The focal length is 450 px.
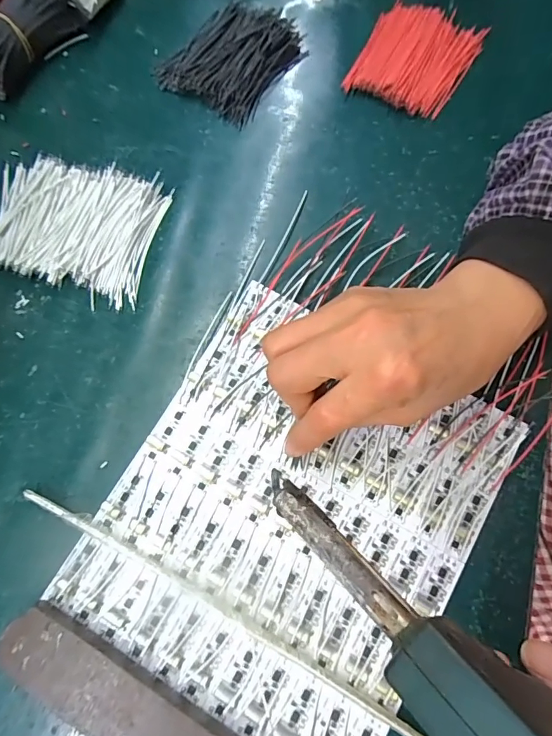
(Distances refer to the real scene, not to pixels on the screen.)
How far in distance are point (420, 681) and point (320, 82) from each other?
1.294 ft

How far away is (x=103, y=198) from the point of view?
1.057 feet

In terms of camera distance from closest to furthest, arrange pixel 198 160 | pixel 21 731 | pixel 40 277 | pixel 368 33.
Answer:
pixel 21 731, pixel 40 277, pixel 198 160, pixel 368 33

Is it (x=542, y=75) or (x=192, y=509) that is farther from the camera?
(x=542, y=75)

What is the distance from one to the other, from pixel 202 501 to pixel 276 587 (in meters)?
0.065

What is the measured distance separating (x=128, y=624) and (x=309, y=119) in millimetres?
364

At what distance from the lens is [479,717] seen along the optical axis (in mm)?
126

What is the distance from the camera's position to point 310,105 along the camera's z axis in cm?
35.5

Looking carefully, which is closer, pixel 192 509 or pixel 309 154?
pixel 192 509

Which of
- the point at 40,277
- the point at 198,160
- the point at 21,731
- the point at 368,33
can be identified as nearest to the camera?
the point at 21,731

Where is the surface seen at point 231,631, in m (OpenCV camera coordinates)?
(-0.025, 0.146, 0.238)

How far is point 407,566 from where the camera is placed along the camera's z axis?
0.809ft

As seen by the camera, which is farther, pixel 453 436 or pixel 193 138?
pixel 193 138

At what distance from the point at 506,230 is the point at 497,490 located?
0.482 ft

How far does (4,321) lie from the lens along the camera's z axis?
0.300m

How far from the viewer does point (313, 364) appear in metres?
0.210

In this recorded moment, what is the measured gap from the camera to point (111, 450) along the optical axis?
271 millimetres

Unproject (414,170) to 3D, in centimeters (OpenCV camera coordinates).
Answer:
(10.0, -14.2, 33.4)

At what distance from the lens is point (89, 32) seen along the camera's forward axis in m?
0.383

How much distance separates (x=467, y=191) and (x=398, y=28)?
5.80 inches

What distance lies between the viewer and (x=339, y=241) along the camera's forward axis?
314 mm

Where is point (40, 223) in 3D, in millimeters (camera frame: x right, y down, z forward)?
(-163, -99, 314)

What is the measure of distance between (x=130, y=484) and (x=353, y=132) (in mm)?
298
